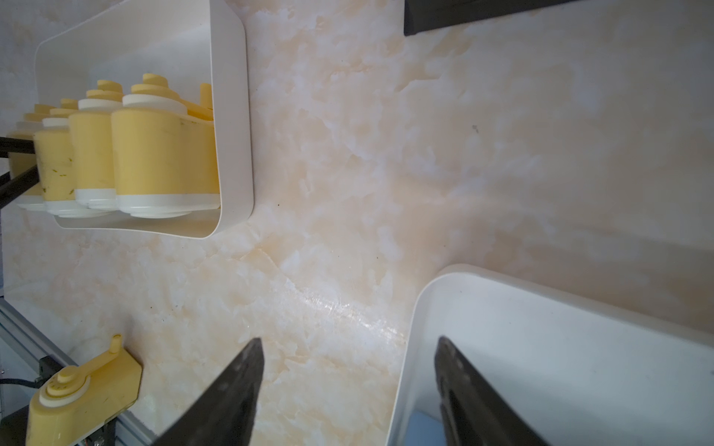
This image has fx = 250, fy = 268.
In which direction and by how much should the end effector translate sideways to align with the white storage box at (179, 39)? Answer: 16.9 centimeters to the left
How far ahead of the fingertips is the yellow sharpener at (87, 392), measured along the gripper's pointing direction? Answer: roughly 9.4 centimeters
How much reach is still needed along the approach axis to get level with the white storage box at (179, 39)? Answer: roughly 22.7 centimeters
The yellow sharpener at (87, 392): lateral and vertical shift needed to align the TCP? Answer: 27.9 centimeters to the left, 18.8 centimeters down
